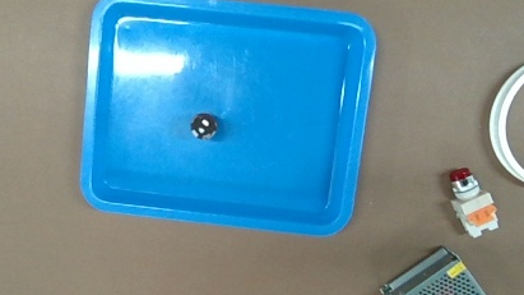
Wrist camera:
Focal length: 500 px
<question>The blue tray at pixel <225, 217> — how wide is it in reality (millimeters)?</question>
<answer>332 millimeters</answer>
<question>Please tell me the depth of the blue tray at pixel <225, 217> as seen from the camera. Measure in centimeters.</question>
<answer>60.4 centimeters</answer>
